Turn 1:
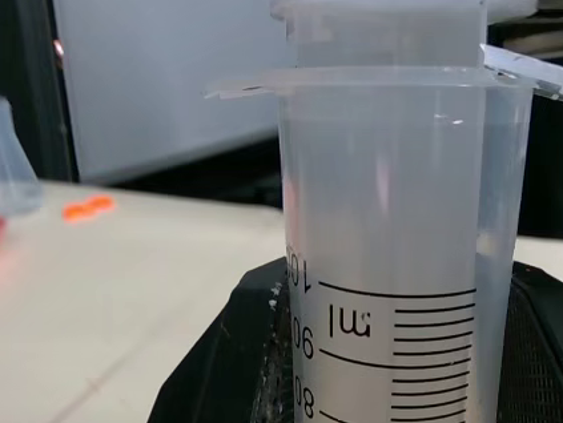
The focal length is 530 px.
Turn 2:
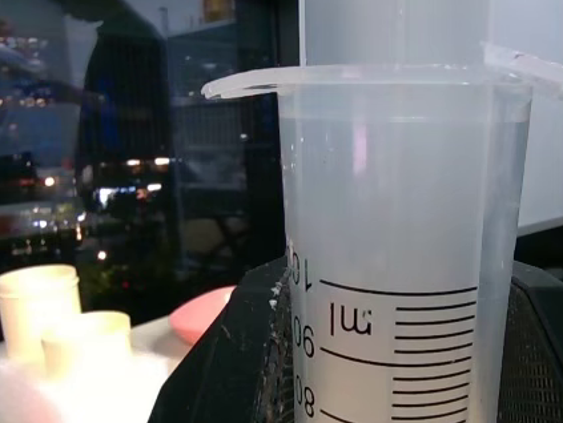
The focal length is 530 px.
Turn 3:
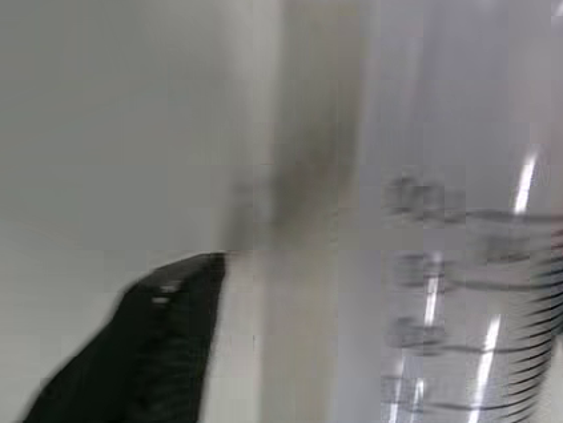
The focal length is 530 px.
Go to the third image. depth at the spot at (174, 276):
8.2 centimetres
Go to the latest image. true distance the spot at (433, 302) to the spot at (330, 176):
3.4 centimetres
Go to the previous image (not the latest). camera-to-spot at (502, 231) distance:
7.2 centimetres
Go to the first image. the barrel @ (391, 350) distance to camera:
7.2 centimetres
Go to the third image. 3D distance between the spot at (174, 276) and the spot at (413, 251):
3.6 centimetres
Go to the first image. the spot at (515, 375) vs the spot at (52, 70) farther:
The spot at (52, 70)
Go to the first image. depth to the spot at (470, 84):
6.6 centimetres
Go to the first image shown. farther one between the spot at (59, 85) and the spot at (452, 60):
The spot at (59, 85)
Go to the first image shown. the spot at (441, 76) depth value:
6.6 centimetres
